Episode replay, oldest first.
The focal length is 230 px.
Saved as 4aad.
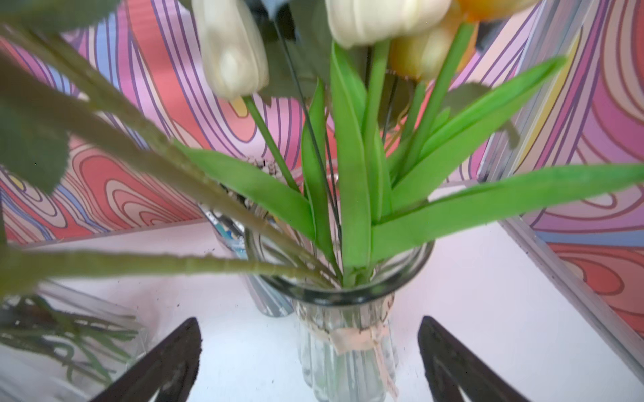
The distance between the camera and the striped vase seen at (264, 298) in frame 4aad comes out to 28.0 cm.
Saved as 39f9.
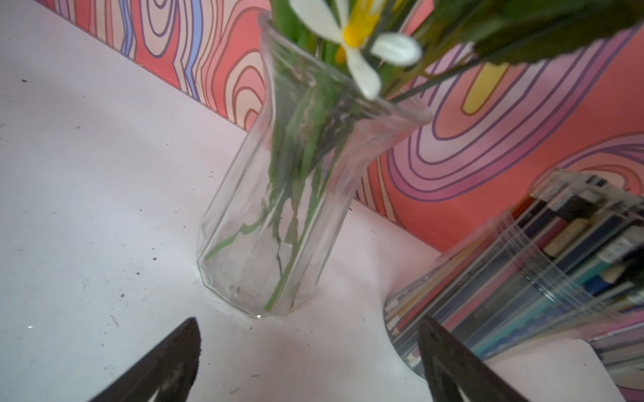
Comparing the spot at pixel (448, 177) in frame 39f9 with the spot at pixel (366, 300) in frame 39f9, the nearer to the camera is the spot at pixel (366, 300) in frame 39f9.
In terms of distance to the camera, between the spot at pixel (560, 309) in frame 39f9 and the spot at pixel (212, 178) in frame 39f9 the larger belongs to the spot at pixel (212, 178) in frame 39f9.
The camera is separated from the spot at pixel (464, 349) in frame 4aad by 7.2 cm.
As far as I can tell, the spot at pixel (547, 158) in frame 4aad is 35.3 cm from the camera.
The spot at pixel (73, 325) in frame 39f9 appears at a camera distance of 14.4 cm.
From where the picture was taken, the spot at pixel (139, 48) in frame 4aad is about 32.9 cm away.
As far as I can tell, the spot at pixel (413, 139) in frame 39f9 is 34.5 cm from the camera.
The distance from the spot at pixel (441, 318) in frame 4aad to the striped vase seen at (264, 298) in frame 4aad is 21.7 cm.
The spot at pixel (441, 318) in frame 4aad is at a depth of 27.2 cm.
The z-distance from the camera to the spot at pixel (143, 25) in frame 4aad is 31.4 cm.
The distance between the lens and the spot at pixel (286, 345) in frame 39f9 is 18.5 cm.
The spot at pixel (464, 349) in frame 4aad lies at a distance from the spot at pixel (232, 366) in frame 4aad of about 28.2 cm.
